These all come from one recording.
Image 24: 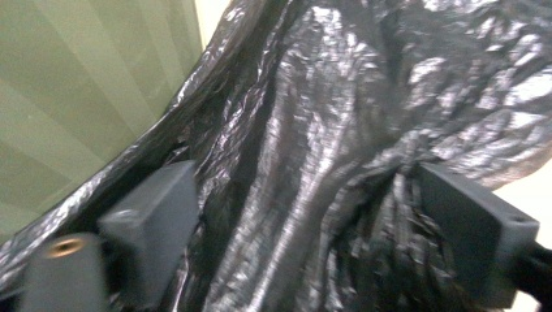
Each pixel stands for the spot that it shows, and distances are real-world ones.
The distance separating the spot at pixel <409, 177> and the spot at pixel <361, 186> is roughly 1.5cm.
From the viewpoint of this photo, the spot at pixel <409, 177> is 8.8cm away.
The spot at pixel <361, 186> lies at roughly 8.8cm from the camera.
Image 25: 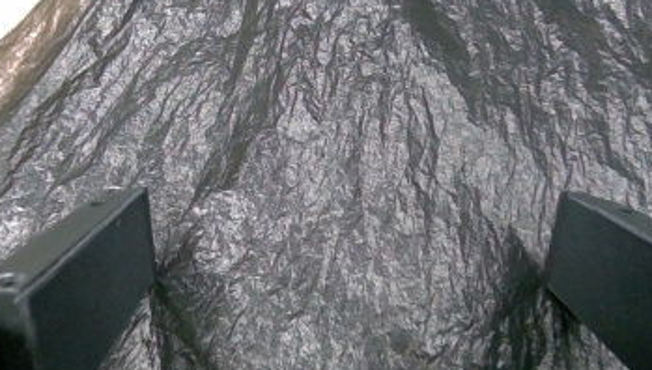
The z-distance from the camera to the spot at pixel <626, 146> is 11.5cm.
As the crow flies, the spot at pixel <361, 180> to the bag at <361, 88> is 3.0cm.
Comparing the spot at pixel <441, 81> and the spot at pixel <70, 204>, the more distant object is the spot at pixel <441, 81>.
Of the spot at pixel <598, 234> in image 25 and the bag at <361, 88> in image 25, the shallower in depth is the spot at pixel <598, 234> in image 25.
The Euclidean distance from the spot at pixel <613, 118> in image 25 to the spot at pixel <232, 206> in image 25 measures 11.0cm.
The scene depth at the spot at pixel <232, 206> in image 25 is 10.3cm.
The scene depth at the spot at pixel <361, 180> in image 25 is 10.7cm.
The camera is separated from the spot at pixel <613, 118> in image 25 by 11.8cm.
